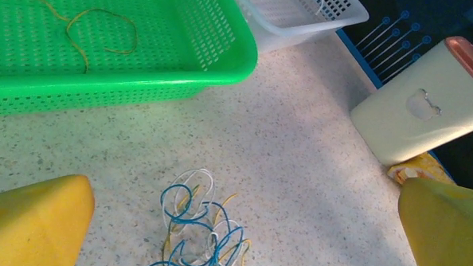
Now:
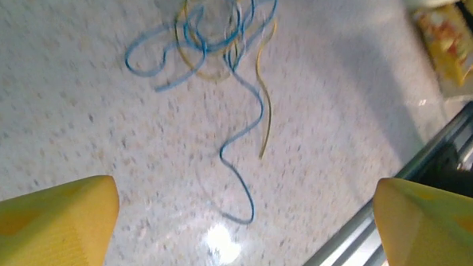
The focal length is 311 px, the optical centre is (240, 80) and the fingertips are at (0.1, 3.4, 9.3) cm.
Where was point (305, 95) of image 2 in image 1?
out of view
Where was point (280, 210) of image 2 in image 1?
out of view
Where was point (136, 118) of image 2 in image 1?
out of view
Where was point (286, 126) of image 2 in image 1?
out of view
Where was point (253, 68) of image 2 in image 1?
out of view
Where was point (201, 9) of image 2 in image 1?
[183, 241]
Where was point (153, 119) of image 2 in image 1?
out of view
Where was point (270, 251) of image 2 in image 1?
out of view
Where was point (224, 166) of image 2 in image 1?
out of view
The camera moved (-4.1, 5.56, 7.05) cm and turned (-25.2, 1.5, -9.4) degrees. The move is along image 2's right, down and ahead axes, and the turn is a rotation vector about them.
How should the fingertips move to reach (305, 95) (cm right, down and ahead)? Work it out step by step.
Same point in image 1: out of view, so can't triangulate
Depth by eye ≈ 31.7 cm
Right of the camera = (x - centre x) * depth / focal length = (305 - 240) * 31.7 / 311 = 6.6 cm
Down from the camera = (y - centre y) * depth / focal length = (95 - 80) * 31.7 / 311 = 1.5 cm
From the fingertips = (right, down, depth) - fingertips = (6.6, 1.5, 31.7) - (0.1, 3.4, 9.3) = (6.5, -1.9, 22.4) cm
If I closed now, would that point be between the fingertips? no
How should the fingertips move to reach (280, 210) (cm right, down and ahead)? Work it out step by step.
Same point in image 1: out of view, so can't triangulate
Depth by eye ≈ 27.4 cm
Right of the camera ≈ 3.6 cm
Down from the camera ≈ 11.6 cm
From the fingertips = (right, down, depth) - fingertips = (3.6, 11.6, 27.4) - (0.1, 3.4, 9.3) = (3.5, 8.2, 18.1) cm
If I closed now, would that point be between the fingertips? no
